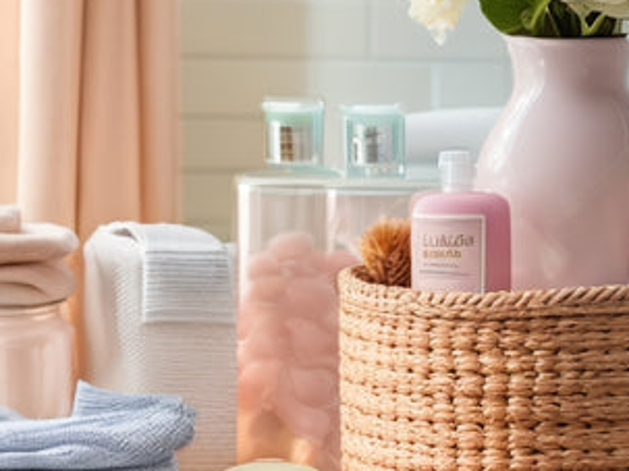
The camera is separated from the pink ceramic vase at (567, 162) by 1.27 m.
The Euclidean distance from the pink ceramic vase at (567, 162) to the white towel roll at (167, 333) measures 0.27 m.
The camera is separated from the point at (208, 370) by 1.41 m.
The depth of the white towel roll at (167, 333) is 1.41 m.
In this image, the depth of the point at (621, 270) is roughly 1.27 m.
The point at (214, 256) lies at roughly 1.42 m from the camera.
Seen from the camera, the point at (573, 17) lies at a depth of 1.29 m.
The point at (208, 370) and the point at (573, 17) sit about 0.30 m from each other.
